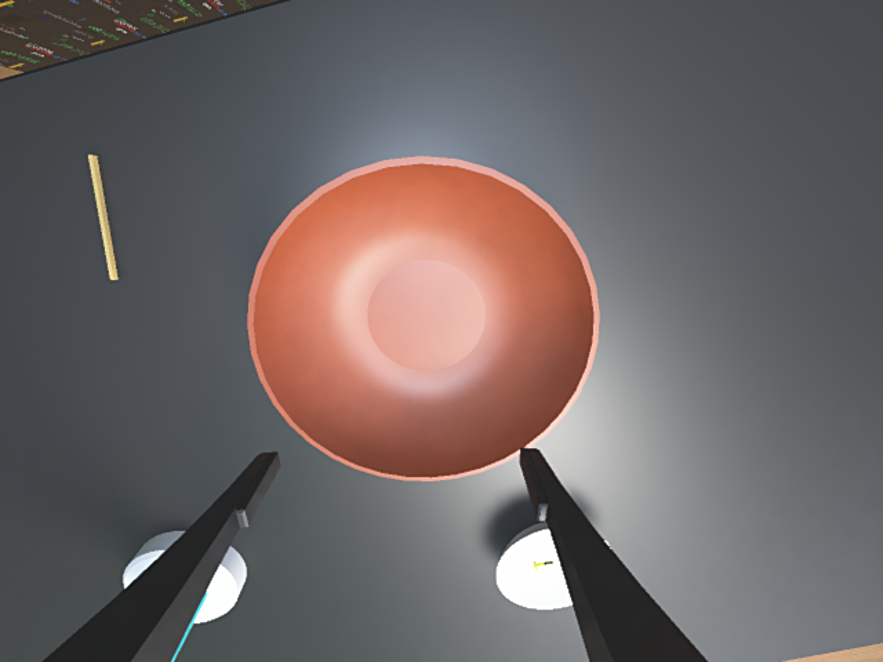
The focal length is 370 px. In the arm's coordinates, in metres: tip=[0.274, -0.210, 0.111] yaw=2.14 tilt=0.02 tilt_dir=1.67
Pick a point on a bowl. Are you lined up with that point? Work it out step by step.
Bowl: pixel (422, 319)
Spot straight below the gripper: (413, 304)
Offset right in the picture ≈ 0.007 m
Offset up in the picture ≈ -0.010 m
Picture right, in the arm's axes = (cos(yaw), sin(yaw)) = (cos(2.14), sin(2.14)) = (-0.539, 0.842)
Picture up, in the arm's axes = (-sin(yaw), cos(yaw)) = (-0.842, -0.539)
Move = offset right · picture right + offset up · picture up = 0.007 · (-0.539, 0.842) + (-0.010) · (-0.842, -0.539) = (0.005, 0.011) m
New position = tip + move = (0.274, -0.210) + (0.005, 0.011) = (0.279, -0.199) m
Distance to move = √(0.005² + 0.011²) = 0.012 m
Lined up (within 0.02 m)? 0.012 < 0.02, so yes
